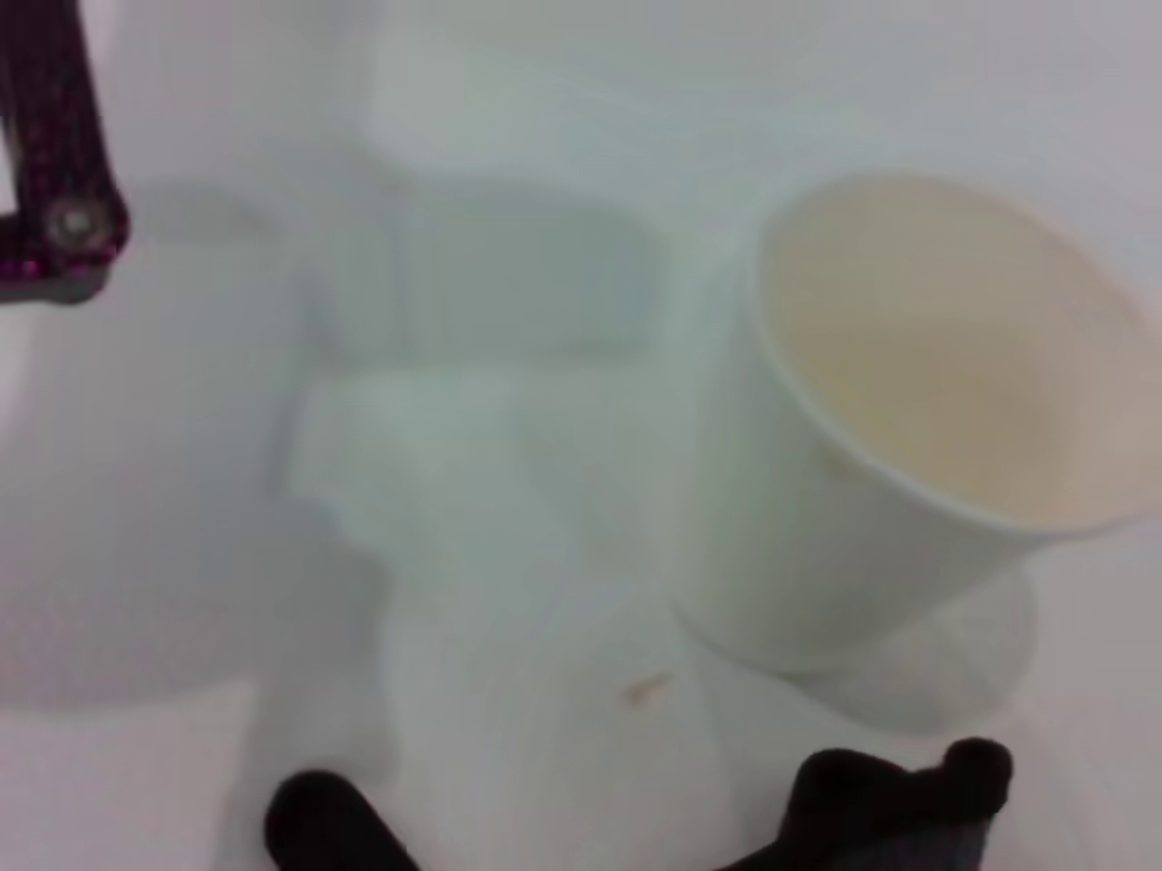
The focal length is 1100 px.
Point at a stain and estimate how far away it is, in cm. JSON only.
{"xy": [640, 694], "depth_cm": 24.0}
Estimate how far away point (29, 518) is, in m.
0.225
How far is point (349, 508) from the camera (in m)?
0.244
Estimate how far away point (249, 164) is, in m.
0.287
